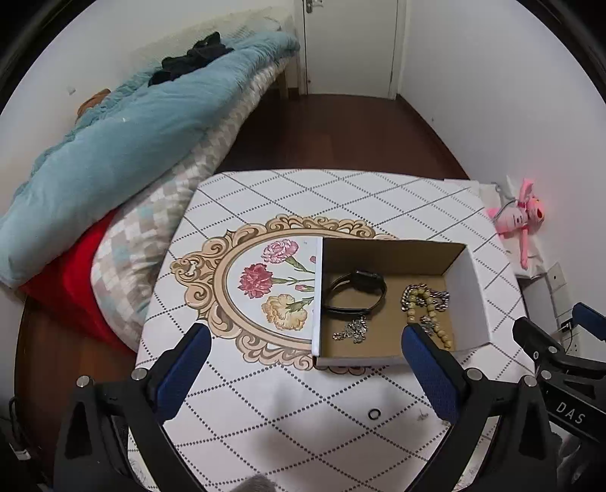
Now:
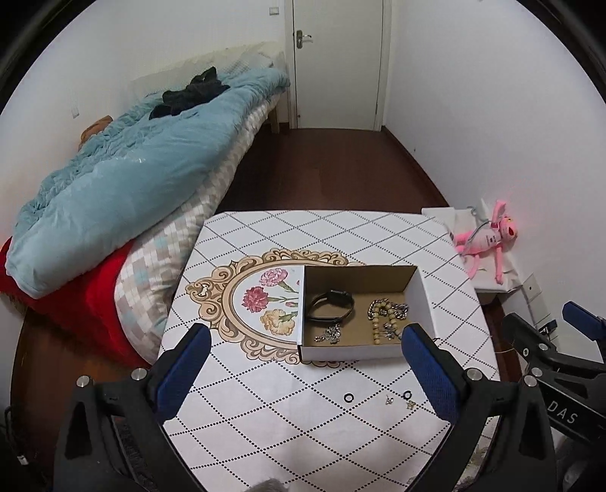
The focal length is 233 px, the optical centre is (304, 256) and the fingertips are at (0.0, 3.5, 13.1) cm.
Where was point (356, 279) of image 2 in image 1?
[387, 257]
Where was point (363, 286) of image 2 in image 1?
[396, 266]
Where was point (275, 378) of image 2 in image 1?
[280, 388]
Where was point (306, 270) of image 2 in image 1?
[324, 243]
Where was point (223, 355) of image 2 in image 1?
[214, 355]
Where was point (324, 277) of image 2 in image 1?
[346, 253]
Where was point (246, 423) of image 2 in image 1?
[243, 442]
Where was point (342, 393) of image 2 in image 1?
[366, 408]
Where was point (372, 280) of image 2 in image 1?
[407, 259]
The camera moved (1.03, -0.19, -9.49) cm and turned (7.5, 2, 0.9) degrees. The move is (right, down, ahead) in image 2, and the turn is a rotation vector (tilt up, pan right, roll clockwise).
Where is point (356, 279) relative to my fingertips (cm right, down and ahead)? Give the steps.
In image 1: (387, 257)
Lens distortion: too large to triangulate
Estimated depth ~ 35.6 cm
Right of the camera ~ 8.1 cm
Down from the camera ~ 3.5 cm
From the fingertips = (right, down, depth) - fingertips = (8.1, 3.5, 35.6) - (0.0, 3.5, 13.1) = (8.1, 0.0, 22.5) cm
Is that point where the fingertips would close? no
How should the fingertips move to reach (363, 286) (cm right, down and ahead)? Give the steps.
In image 1: (396, 266)
Lens distortion: too large to triangulate
Estimated depth ~ 36.9 cm
Right of the camera ~ 9.7 cm
Down from the camera ~ 4.8 cm
From the fingertips = (right, down, depth) - fingertips = (9.7, 4.8, 36.9) - (0.0, 3.5, 13.1) = (9.7, 1.3, 23.8) cm
Is that point where the fingertips would close? no
